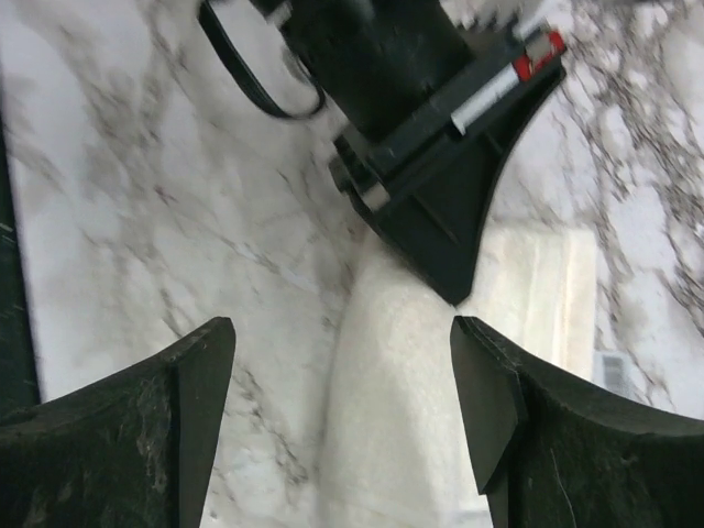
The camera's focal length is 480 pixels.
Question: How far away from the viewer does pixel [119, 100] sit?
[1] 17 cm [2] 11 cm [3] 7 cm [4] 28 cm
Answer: [4]

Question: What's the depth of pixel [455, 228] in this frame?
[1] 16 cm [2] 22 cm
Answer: [2]

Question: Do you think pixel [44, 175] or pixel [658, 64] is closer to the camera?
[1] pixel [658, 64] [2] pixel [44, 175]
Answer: [2]

